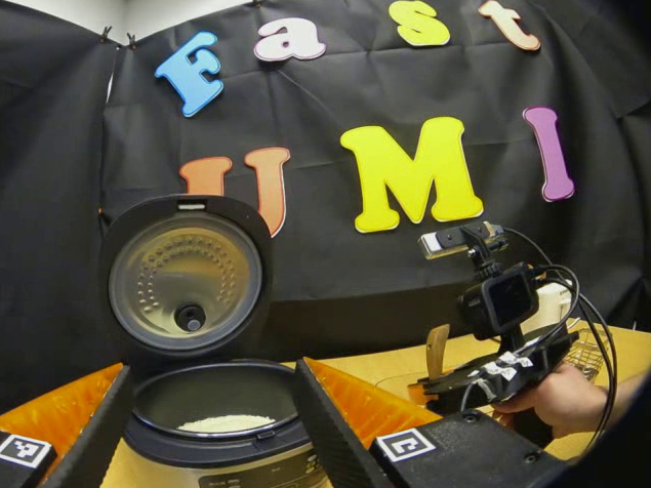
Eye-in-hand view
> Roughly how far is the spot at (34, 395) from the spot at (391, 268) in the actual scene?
1018 millimetres.
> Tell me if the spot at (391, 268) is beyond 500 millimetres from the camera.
Yes.
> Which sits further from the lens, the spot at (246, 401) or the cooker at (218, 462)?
The spot at (246, 401).
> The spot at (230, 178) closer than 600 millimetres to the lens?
No.
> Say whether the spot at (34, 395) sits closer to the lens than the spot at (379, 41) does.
Yes.
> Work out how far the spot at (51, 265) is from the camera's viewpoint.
643 millimetres.
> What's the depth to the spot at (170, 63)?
864 millimetres.
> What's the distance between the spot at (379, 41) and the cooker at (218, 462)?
1067 millimetres.
